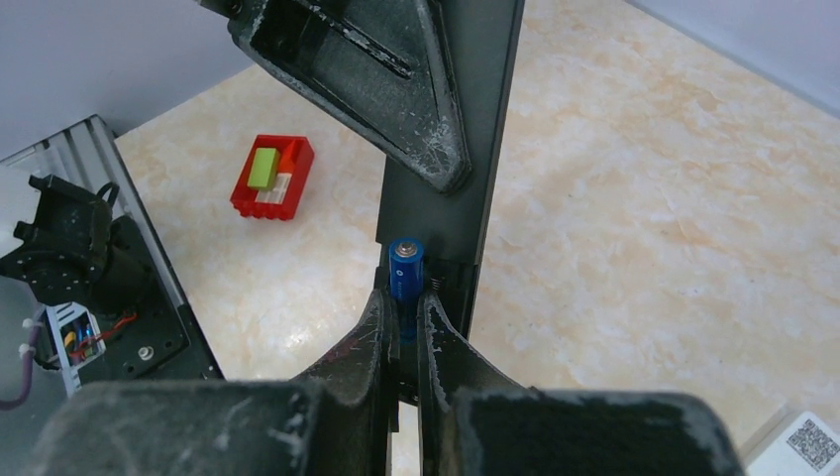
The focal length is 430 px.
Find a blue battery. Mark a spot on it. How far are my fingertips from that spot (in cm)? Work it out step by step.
Where the fingertips would meet: pixel (408, 300), depth ≈ 14.9 cm
Blue battery: pixel (406, 248), depth ≈ 12.9 cm
Ahead = object depth - fingertip depth = 12.9 - 14.9 = -2.0 cm
Right of the fingertips ≈ 0.0 cm
Down from the fingertips ≈ -1.8 cm
Distance = √(ahead² + right² + down²) = √((-2.0)² + 0.0² + (-1.8)²) = 2.7 cm
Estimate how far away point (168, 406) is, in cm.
3.3
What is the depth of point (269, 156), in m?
0.507
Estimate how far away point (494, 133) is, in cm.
13.2
